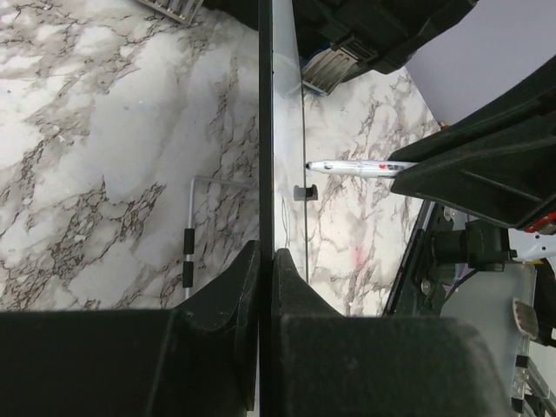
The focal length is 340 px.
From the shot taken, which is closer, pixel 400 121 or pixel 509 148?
pixel 509 148

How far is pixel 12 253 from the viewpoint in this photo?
10.16 inches

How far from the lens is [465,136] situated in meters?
0.182

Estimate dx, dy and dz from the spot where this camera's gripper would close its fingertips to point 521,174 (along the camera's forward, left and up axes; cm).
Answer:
(2.9, -13.4, 3.9)

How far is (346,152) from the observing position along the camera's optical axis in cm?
53.4

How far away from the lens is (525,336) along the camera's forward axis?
2.887 feet

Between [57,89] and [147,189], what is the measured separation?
113 mm

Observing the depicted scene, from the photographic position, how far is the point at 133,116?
33.0 centimetres

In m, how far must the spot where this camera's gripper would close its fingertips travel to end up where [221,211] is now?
0.236

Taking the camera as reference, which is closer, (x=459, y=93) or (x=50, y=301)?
(x=50, y=301)

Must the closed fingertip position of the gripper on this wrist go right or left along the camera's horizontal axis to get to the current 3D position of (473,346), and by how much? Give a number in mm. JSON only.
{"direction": "right", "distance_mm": 25}

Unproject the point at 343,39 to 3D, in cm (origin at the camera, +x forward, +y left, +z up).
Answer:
(41.1, -7.7, 21.0)

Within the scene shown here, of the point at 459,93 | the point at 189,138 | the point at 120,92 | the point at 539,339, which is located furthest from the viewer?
the point at 539,339

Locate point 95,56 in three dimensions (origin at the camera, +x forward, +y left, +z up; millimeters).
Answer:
(315, 173, 146)

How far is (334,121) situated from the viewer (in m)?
0.525

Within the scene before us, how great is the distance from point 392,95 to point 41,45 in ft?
1.827

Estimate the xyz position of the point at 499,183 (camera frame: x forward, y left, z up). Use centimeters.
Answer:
(18.3, -11.9, 1.6)

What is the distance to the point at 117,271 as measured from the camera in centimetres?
30.3

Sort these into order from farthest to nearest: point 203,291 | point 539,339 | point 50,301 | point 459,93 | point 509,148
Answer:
point 539,339, point 459,93, point 50,301, point 509,148, point 203,291

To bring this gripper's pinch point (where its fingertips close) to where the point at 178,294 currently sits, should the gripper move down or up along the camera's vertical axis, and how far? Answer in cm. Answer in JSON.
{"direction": "down", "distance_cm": 6.3}

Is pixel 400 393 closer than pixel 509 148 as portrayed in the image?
Yes

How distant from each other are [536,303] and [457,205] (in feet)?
3.791

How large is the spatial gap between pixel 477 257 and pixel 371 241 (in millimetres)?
183

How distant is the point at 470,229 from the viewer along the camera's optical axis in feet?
1.889

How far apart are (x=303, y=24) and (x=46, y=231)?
0.353 meters

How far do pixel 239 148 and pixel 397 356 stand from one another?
1.273 feet

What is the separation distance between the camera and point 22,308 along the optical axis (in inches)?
10.11
